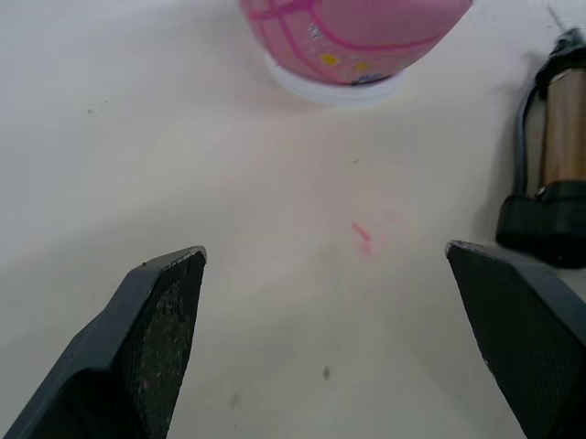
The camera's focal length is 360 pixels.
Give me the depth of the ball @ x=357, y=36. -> Approx. 205 mm
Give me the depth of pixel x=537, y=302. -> Approx. 66 mm
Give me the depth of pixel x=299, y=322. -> Approx. 149 mm
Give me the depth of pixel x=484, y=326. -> Approx. 85 mm
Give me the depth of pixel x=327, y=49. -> Approx. 218 mm
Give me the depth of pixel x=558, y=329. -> Approx. 61 mm
